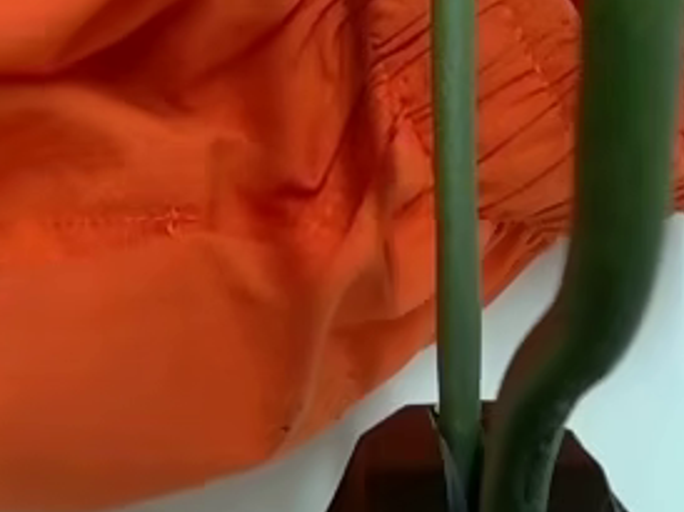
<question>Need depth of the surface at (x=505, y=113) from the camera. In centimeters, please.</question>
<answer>About 11.8cm.</answer>
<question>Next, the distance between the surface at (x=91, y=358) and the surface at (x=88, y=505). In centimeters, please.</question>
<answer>Just about 2.2cm.</answer>
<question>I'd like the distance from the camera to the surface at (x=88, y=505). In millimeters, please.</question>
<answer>The camera is 114mm from the surface at (x=88, y=505).</answer>
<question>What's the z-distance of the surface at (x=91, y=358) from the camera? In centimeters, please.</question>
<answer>Depth: 10.2cm.</answer>
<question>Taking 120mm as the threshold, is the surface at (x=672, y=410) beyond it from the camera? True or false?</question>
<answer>true</answer>
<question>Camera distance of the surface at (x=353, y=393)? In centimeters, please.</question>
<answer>11.9cm from the camera.</answer>
